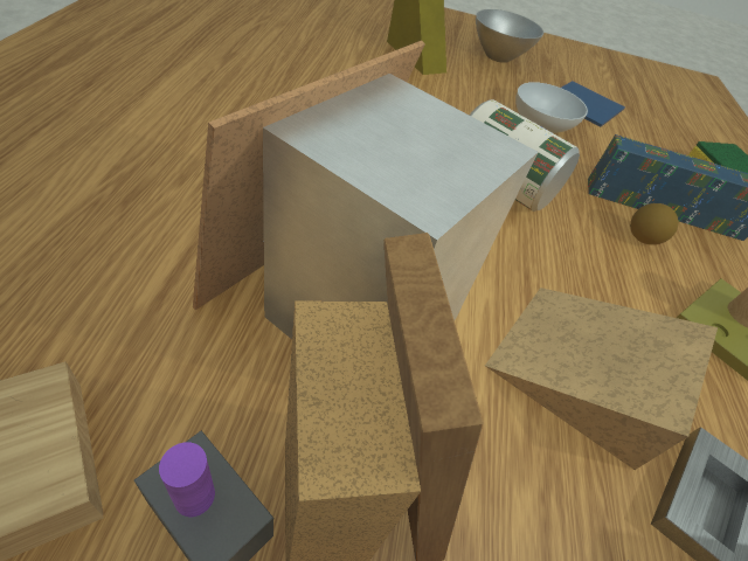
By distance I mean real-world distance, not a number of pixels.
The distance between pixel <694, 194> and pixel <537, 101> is 24 cm.
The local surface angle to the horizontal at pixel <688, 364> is 25°.
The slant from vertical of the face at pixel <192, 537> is 90°.
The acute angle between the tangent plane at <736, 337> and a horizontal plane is 0°.
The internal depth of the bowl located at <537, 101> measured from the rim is 3 cm.
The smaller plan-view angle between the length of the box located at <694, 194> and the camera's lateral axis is 16°.
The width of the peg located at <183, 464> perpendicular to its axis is 2 cm.
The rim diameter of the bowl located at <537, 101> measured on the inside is 9 cm.
